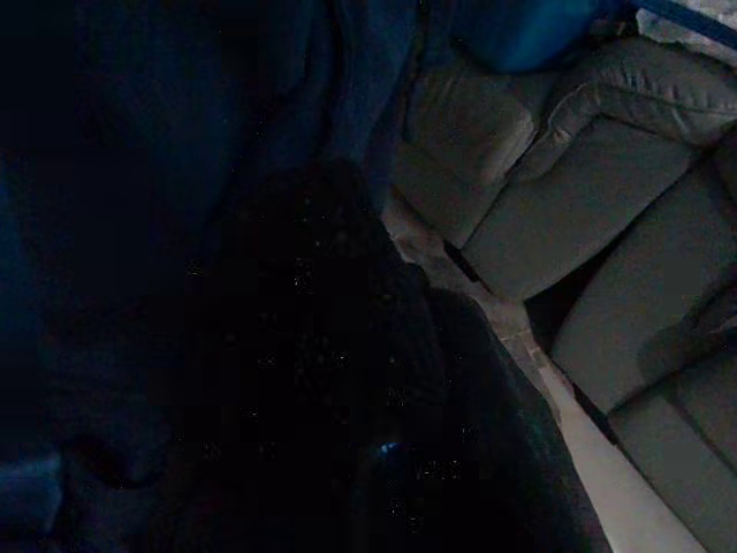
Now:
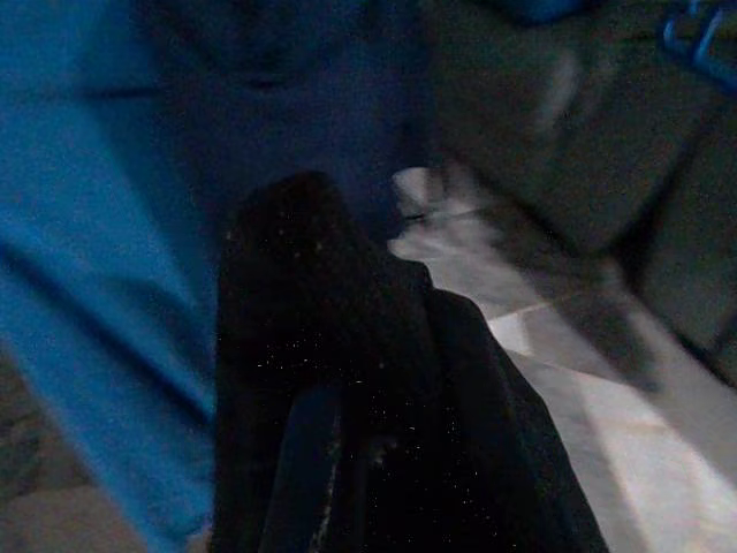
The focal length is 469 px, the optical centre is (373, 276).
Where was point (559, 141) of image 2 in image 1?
[501, 191]
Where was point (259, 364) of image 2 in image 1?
on the gripper
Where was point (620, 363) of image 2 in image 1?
hidden
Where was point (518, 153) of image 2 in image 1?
[455, 193]
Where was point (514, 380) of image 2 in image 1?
on the gripper
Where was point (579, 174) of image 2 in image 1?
[514, 227]
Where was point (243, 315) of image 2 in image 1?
on the gripper
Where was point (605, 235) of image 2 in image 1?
[528, 291]
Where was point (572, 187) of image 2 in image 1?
[504, 238]
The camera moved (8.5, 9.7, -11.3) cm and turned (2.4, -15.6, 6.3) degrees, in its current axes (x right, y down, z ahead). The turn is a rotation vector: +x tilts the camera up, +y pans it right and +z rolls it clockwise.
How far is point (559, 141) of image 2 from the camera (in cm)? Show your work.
Same point in image 1: (501, 191)
Lens distortion: small
With the camera's turn undone = (501, 191) rotated by (-2.4, 15.6, -6.3) degrees = (640, 180)
Disparity in x = 640 − 559 = 81 px
Pixels from centre = 640 − 373 = 267 px
Depth = (focal length × move right − pixels from centre × move ahead) / disparity = (469 × 8.5 − 267 × (-11.3)) / 81 = (3986.5 − (-3017.1)) / 81 = 7003.6 / 81 = 86.5 cm
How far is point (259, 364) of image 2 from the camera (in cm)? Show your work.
Same point in image 1: it moves with the camera, so can't triangulate
Depth by eye ≈ 7.8 cm
